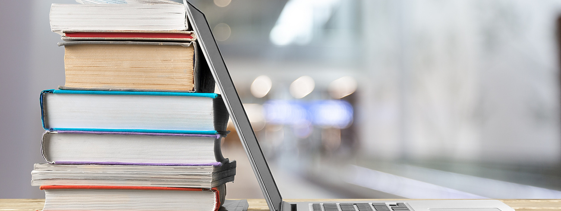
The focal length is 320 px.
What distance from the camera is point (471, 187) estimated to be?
7.09 ft

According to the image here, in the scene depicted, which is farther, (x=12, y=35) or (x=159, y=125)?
(x=12, y=35)

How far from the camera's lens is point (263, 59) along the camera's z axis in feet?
8.29

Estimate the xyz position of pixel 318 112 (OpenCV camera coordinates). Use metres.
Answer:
(0.37, 0.06, 3.10)

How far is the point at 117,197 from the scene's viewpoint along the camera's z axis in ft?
1.60

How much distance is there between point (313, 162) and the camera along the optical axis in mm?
2939

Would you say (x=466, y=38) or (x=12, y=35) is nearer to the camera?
(x=12, y=35)

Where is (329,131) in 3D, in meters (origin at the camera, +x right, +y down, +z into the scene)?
(0.47, 0.25, 3.11)

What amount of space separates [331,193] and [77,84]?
302 cm

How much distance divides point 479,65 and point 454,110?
456 mm

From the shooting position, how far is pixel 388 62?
2473 millimetres

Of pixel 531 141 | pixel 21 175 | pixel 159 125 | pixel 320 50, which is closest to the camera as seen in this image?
pixel 159 125

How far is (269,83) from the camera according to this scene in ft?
8.20

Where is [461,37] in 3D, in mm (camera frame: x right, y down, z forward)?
(1259, -471, 2246)

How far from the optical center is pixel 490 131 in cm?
217

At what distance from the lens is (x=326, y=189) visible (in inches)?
115

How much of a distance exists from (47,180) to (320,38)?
248 cm

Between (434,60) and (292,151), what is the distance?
4.56 feet

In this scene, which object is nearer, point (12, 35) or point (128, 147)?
point (128, 147)

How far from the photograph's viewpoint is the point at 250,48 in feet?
8.02

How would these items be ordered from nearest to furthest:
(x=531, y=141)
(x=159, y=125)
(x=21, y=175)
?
(x=159, y=125) → (x=21, y=175) → (x=531, y=141)

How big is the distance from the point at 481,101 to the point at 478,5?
2.09 ft

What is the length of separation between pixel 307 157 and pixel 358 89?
0.77 meters
